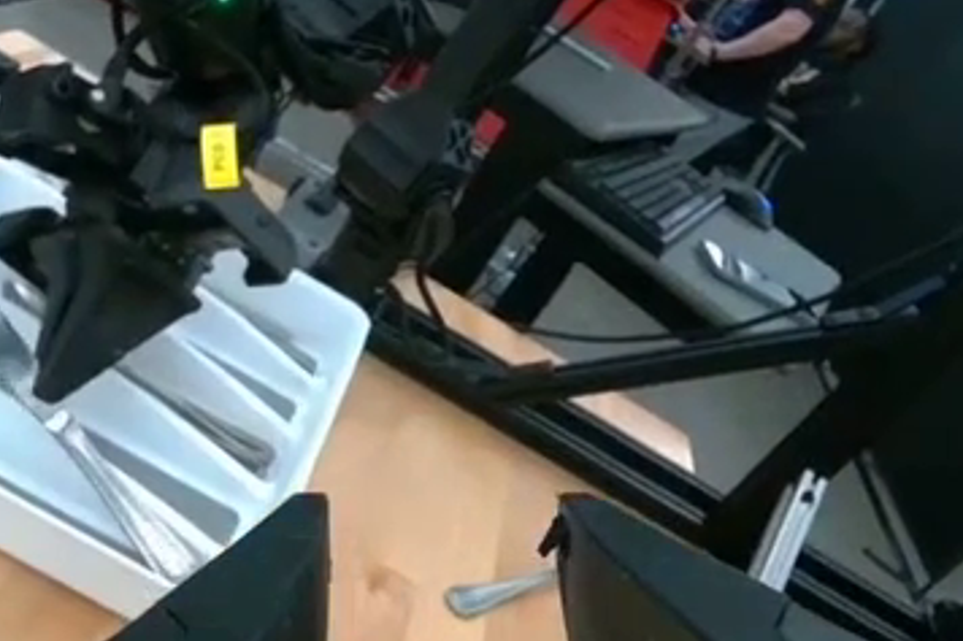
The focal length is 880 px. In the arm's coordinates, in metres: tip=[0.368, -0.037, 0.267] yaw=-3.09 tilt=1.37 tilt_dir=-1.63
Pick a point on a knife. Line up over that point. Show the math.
Knife: at (93, 453)
Where the gripper would land: below the picture
Error right in the picture ≈ -0.041 m
Error up in the picture ≈ 0.254 m
Picture right, in the arm's axes = (cos(yaw), sin(yaw)) = (cos(-3.09), sin(-3.09)) = (-0.999, -0.052)
Picture up, in the arm's axes = (-sin(yaw), cos(yaw)) = (0.052, -0.999)
Move = error right × picture right + error up × picture up = -0.041 × (-0.999, -0.052) + 0.254 × (0.052, -0.999) = (0.054, -0.252) m
Goal = tip + move = (0.368, -0.037) + (0.054, -0.252) = (0.422, -0.289) m
Distance to move = √(0.054² + (-0.252)²) = 0.258 m
Lined up before moving (within 0.02 m)? 0.258 ≥ 0.02, so no
